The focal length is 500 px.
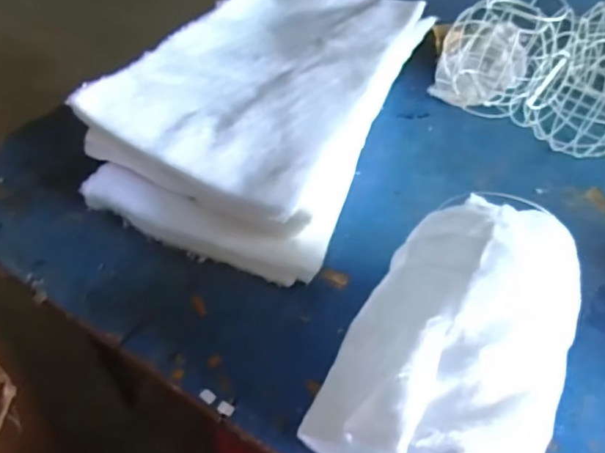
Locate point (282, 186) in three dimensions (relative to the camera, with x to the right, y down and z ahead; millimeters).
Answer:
(-19, -37, 470)

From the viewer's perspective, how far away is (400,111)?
2.310 ft

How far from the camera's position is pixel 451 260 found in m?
0.368

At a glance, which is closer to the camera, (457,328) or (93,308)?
(457,328)

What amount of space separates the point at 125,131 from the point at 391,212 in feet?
0.972

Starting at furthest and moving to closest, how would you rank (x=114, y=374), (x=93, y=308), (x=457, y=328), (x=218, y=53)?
(x=114, y=374), (x=218, y=53), (x=93, y=308), (x=457, y=328)

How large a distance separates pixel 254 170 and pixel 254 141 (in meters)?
0.040

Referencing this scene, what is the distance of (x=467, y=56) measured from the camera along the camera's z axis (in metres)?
0.742

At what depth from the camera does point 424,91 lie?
72.8 cm

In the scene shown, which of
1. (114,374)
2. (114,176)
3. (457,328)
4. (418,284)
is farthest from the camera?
(114,374)

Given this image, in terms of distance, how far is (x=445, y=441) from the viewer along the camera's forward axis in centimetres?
29.5

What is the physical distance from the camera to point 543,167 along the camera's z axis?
2.082ft

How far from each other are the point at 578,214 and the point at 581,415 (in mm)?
248

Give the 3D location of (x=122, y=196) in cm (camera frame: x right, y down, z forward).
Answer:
(-19.0, -3.1, 52.6)

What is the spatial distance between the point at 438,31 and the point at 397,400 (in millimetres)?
646

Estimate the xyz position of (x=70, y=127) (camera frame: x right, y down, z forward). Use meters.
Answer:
(-0.267, -0.113, 0.569)

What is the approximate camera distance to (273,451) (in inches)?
15.45

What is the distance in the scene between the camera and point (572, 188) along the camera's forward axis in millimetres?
614

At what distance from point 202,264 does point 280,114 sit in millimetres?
180

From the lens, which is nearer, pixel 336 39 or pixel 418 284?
pixel 418 284

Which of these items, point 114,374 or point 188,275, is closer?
point 188,275

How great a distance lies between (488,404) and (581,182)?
41.3 cm

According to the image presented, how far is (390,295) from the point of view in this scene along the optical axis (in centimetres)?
38.6
